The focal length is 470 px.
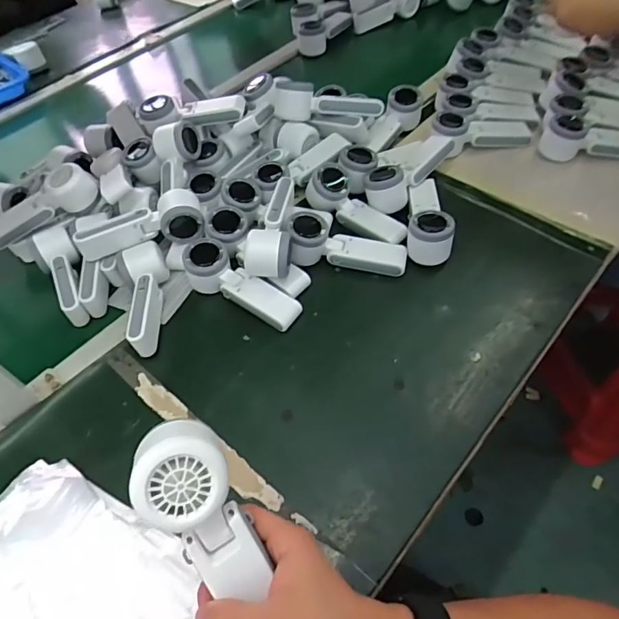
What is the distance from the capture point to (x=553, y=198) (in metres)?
0.76

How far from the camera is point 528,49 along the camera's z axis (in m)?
0.91

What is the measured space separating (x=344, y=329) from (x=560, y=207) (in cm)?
43.5

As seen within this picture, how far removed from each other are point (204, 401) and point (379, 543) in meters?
0.24

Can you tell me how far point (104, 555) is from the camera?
0.41 m

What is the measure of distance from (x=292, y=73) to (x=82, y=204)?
1.956 feet

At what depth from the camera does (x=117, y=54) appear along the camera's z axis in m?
1.14

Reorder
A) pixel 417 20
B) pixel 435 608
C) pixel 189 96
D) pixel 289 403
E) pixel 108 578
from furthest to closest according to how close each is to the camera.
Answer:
1. pixel 417 20
2. pixel 189 96
3. pixel 289 403
4. pixel 108 578
5. pixel 435 608

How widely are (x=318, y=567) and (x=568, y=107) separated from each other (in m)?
0.73

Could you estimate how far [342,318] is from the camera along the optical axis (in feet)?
1.99

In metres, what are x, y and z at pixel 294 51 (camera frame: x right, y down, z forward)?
(-0.034, -0.562, 1.030)

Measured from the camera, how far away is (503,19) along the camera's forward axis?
0.88 metres

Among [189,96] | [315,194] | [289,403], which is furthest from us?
[189,96]

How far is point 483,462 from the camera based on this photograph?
1.19 metres

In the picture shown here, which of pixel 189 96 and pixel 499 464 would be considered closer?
pixel 189 96

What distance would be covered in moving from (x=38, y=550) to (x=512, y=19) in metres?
1.06

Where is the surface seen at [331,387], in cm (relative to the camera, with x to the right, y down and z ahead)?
(2.6, 9.0, 54.6)

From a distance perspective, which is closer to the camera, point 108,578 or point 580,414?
point 108,578

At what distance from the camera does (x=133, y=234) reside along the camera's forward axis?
25.10 inches

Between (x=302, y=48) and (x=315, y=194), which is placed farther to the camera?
(x=302, y=48)

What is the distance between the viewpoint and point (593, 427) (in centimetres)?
108.3

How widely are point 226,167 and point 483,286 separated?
0.43 m

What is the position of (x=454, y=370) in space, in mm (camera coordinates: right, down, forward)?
(168, 70, 547)
